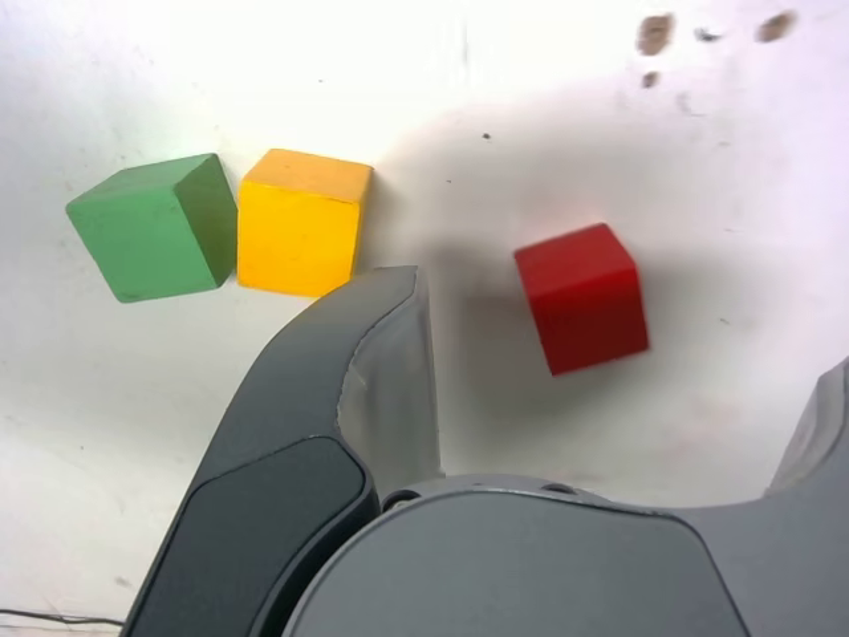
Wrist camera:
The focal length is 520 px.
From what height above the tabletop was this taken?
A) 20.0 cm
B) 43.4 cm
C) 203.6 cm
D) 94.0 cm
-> A
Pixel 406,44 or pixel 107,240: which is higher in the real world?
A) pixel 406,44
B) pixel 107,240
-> B
